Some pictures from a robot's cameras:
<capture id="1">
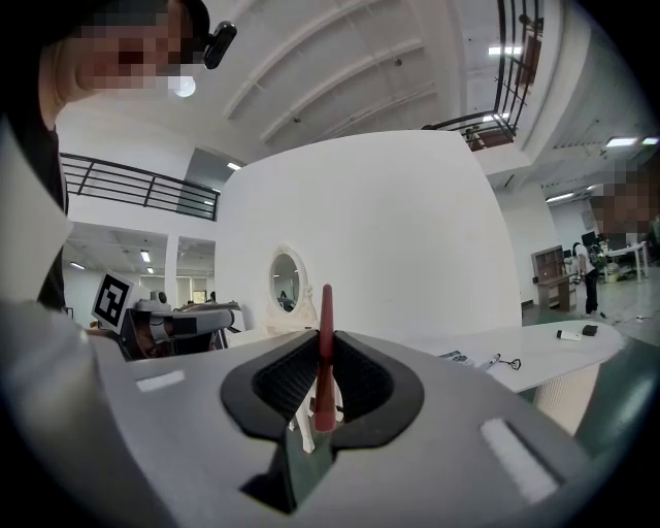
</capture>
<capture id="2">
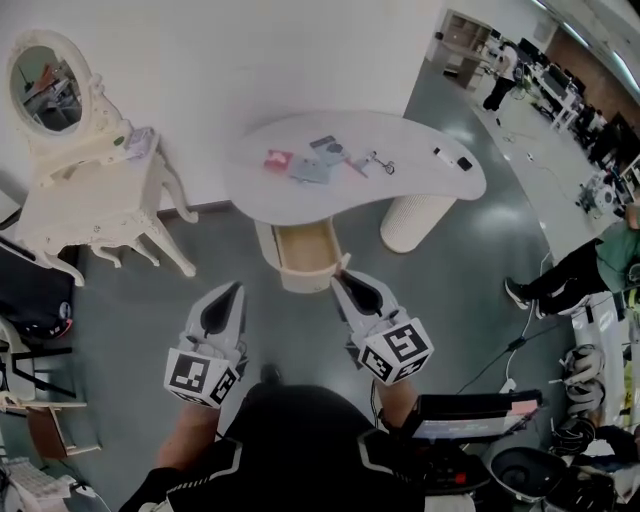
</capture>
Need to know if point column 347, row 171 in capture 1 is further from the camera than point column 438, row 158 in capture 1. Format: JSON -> {"result": true}
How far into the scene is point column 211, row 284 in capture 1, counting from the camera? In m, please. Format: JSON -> {"result_m": 6.71}
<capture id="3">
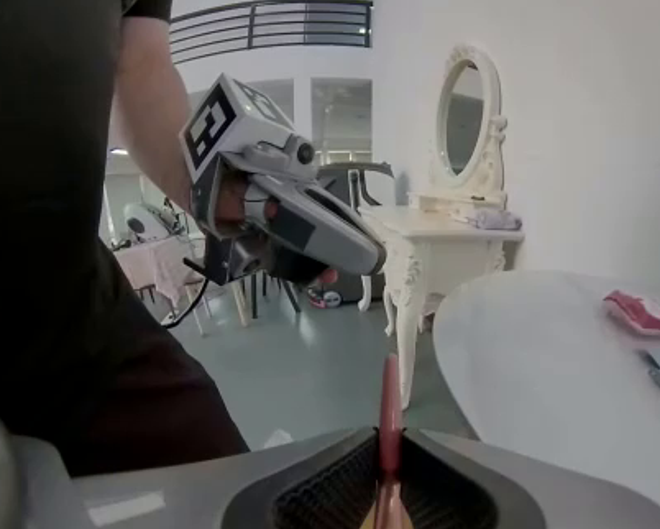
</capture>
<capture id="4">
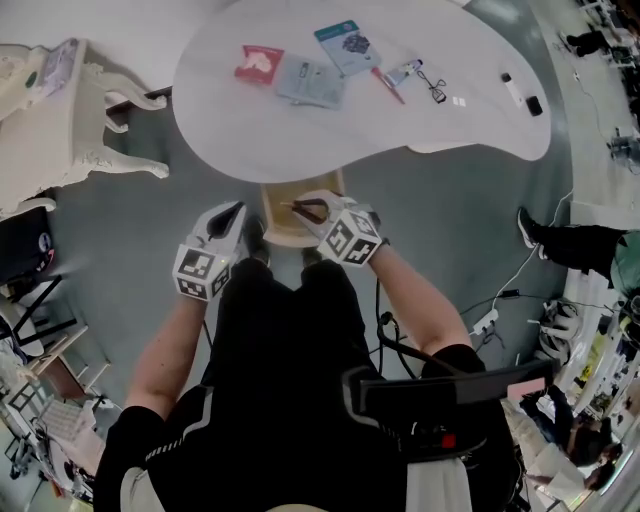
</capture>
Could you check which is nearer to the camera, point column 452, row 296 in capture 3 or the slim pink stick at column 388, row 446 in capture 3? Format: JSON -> {"result": "slim pink stick at column 388, row 446 in capture 3"}
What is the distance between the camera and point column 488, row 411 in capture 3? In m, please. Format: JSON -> {"result_m": 0.11}
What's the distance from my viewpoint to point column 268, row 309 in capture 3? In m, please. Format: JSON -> {"result_m": 2.14}
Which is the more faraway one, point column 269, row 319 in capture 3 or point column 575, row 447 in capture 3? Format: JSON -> {"result": "point column 269, row 319 in capture 3"}
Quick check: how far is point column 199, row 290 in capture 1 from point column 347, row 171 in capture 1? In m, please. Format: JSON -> {"result_m": 9.44}
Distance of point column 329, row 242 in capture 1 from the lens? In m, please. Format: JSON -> {"result_m": 1.24}
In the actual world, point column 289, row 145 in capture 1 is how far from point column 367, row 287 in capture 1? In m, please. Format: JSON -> {"result_m": 6.13}
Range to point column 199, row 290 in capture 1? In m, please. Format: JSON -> {"result_m": 6.86}
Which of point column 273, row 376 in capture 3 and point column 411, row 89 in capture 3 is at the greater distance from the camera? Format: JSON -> {"result": "point column 411, row 89 in capture 3"}
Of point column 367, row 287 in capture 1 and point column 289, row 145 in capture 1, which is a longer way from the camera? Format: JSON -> {"result": "point column 289, row 145 in capture 1"}
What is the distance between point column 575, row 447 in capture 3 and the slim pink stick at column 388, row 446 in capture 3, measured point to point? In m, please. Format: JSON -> {"result_m": 0.12}
